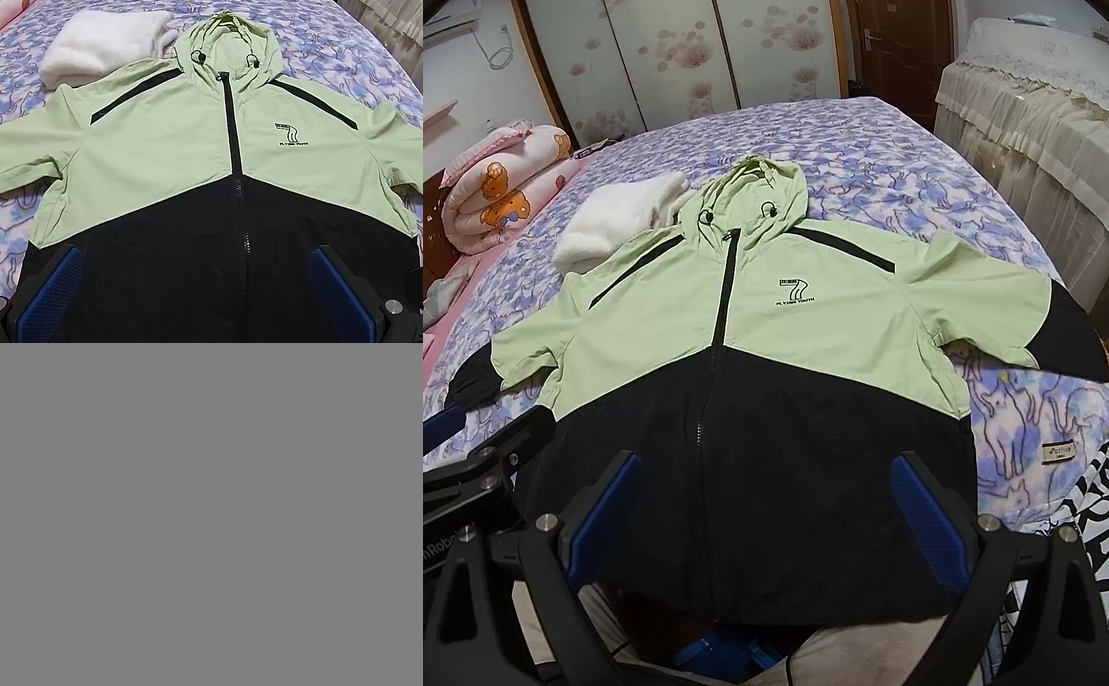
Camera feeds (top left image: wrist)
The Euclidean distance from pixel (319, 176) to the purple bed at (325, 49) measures 18.8 in.
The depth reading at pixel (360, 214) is 13.3 in.
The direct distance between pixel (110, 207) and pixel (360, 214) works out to 13.5 in.
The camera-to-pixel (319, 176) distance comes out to 15.5 in.
